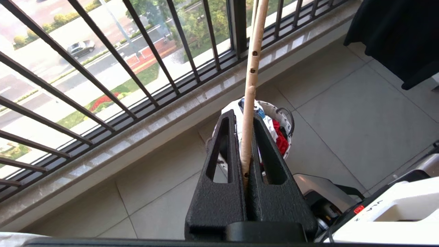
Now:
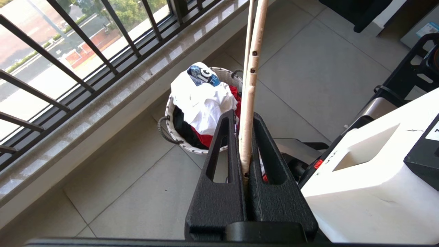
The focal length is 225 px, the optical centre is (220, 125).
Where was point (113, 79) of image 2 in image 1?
[174, 97]
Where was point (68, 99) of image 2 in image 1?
[137, 108]
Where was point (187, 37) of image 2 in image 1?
[241, 70]
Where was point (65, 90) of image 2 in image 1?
[136, 101]
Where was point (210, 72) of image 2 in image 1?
[258, 106]
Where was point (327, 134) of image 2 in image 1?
[363, 181]
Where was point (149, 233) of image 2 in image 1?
[177, 236]
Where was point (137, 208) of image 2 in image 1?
[171, 211]
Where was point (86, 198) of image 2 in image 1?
[131, 192]
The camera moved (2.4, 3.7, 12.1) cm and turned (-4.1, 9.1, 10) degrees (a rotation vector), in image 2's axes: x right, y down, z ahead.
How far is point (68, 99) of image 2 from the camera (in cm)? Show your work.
In image 1: (137, 108)
Lens distortion: small
Without the rotation = (137, 108) rotated by (4.1, -9.1, -10) degrees = (90, 109)
Parallax in x = 90 - 68 = 22 px
Pixels from centre = 90 - 220 = -130 px
Depth = (focal length × move right - pixels from centre × move ahead) / parallax = (225 × 2.4 - (-130) × 12.1) / 22 = (540 - (-1573)) / 22 = 2113 / 22 = 96.0 cm
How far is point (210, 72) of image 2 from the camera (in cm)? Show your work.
In image 1: (258, 106)
Lens distortion: small
Without the rotation = (258, 106) rotated by (4.1, -9.1, -10) degrees = (217, 87)
Parallax in y = 87 - 72 = 15 px
Pixels from centre = 87 - 125 = -38 px
Depth = (focal length × move down - pixels from centre × move ahead) / parallax = (225 × 3.7 - (-38) × 12.1) / 15 = (832.5 - (-459.8)) / 15 = 1292.3 / 15 = 86.2 cm
